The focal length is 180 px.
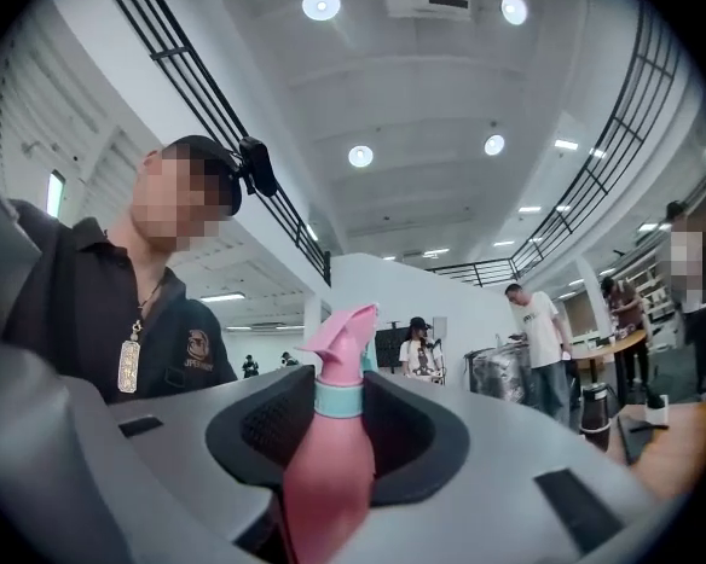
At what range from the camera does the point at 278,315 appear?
4822 mm

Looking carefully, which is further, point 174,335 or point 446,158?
point 446,158

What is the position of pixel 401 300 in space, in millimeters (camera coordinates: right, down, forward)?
(1009, 374, 3703)

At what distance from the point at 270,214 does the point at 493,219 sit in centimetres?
640.2

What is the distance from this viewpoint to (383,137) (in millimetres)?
3577

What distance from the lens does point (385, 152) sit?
4012mm

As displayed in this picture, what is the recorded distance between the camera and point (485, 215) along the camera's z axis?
5139mm

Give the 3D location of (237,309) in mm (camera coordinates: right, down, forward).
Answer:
(-3188, 787, 4489)

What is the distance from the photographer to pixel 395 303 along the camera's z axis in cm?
370.7

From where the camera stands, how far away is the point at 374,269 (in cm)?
403.5

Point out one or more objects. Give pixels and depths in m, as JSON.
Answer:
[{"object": "teal collar", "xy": [343, 399], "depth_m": 0.081}]

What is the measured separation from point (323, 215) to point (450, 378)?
4931 millimetres

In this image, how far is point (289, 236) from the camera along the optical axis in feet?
8.760

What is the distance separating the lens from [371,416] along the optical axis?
0.075 meters

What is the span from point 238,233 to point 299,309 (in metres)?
3.039

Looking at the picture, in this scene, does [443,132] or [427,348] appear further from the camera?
[443,132]

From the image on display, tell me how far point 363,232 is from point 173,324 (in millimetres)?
6451
